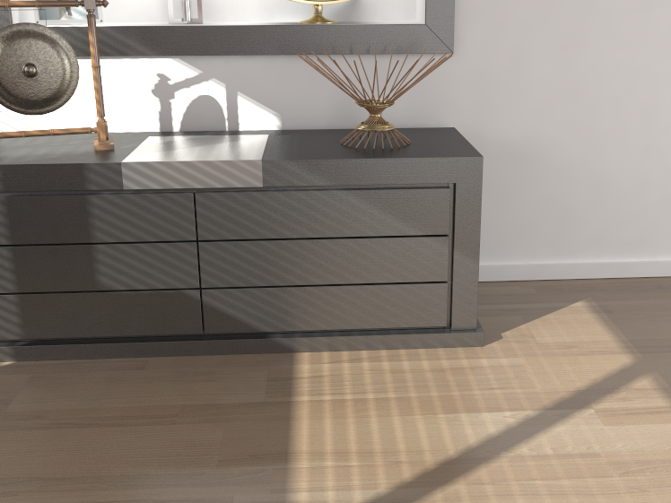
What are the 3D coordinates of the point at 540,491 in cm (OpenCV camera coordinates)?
(46, 54, 179)

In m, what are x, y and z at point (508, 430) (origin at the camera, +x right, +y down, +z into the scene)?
(0.44, 0.46, 2.03)

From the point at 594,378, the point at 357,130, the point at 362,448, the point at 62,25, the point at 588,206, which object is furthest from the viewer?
the point at 588,206

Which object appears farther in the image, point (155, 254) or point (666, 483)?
point (155, 254)

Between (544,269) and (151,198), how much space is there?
59.9 inches

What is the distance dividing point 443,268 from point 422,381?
359 mm

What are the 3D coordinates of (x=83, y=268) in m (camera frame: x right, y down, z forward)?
(-0.75, 0.05, 2.40)

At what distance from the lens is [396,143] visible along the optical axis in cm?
252

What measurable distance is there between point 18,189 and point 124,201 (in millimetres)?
298

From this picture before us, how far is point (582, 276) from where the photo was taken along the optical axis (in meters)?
3.03

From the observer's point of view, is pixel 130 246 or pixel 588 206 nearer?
pixel 130 246

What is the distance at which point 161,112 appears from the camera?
281 centimetres

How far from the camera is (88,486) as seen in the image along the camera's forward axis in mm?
1857

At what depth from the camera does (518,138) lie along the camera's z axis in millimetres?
2875

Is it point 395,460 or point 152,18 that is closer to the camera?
point 395,460

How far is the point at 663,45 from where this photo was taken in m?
2.78

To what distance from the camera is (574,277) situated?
3.04 metres

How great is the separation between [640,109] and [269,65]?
136cm

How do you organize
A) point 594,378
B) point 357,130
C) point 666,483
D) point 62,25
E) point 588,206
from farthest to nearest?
point 588,206 → point 62,25 → point 357,130 → point 594,378 → point 666,483

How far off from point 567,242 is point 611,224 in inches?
7.1

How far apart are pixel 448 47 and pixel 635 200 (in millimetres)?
934

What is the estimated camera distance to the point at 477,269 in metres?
2.44

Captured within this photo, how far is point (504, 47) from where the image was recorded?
2.77 metres
